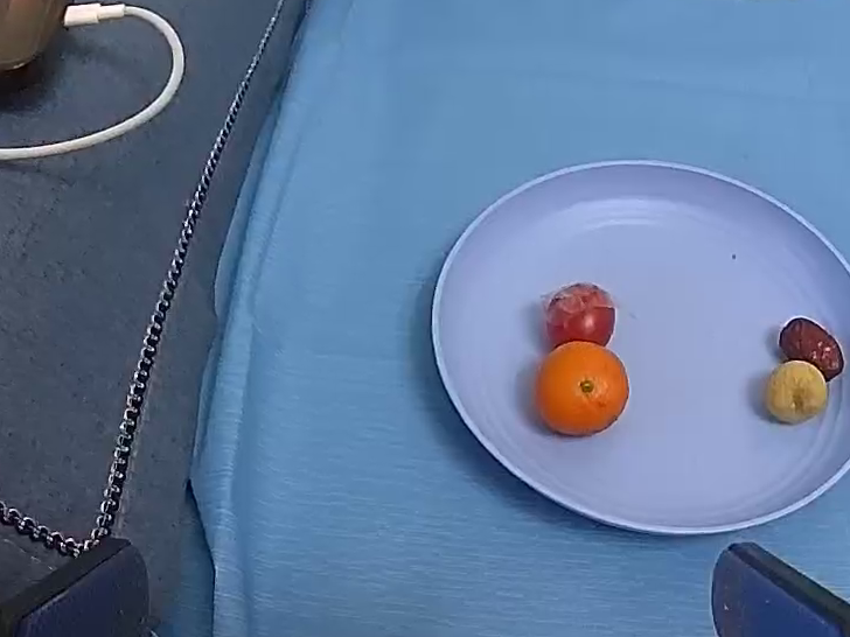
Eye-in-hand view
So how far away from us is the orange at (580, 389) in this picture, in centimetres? 34.3 centimetres
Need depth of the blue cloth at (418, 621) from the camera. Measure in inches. 12.5 inches
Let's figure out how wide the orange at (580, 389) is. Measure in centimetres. 3.8 centimetres
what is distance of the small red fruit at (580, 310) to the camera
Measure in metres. 0.367 metres
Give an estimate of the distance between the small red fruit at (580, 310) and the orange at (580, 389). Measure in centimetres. 4.0 centimetres
